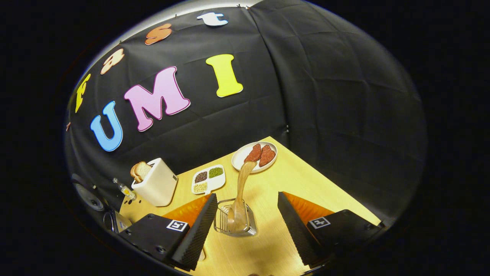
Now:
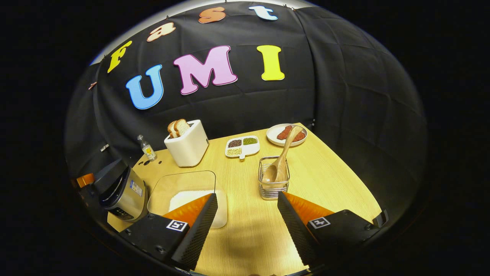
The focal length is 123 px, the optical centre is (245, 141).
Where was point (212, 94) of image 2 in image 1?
[168, 125]
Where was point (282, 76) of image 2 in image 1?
[240, 88]
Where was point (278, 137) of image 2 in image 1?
[245, 162]
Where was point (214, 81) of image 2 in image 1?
[167, 111]
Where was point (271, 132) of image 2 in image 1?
[236, 157]
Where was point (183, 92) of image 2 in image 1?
[140, 128]
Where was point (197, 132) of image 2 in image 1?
[159, 172]
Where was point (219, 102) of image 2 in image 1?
[177, 132]
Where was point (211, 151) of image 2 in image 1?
[180, 188]
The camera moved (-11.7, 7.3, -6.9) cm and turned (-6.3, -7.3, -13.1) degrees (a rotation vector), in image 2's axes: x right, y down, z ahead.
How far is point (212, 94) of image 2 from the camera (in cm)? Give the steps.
In image 1: (168, 125)
Lens distortion: too large to triangulate
Depth ≈ 71.6 cm
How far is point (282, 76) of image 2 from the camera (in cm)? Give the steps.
In image 1: (240, 88)
Lens distortion: too large to triangulate
Depth ≈ 73.2 cm
